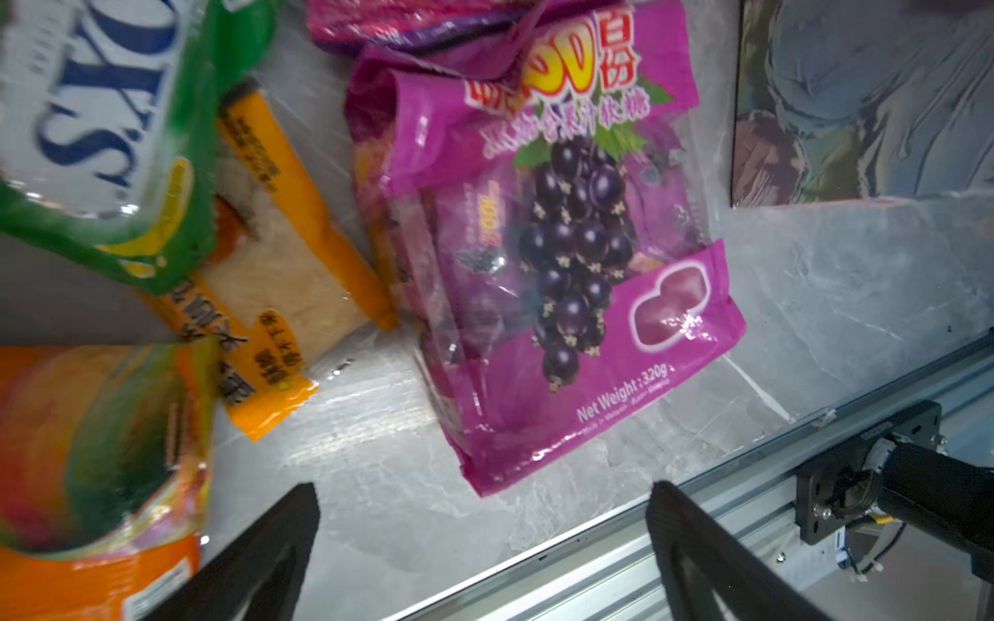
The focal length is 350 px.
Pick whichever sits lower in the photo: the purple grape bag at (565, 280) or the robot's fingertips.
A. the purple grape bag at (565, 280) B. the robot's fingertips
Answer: B
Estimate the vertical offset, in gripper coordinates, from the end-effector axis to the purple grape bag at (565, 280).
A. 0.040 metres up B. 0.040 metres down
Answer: A
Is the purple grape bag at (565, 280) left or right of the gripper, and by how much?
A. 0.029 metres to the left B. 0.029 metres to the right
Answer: B
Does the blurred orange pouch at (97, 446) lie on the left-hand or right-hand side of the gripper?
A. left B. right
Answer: A
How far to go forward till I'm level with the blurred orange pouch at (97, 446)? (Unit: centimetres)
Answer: 1.7 centimetres
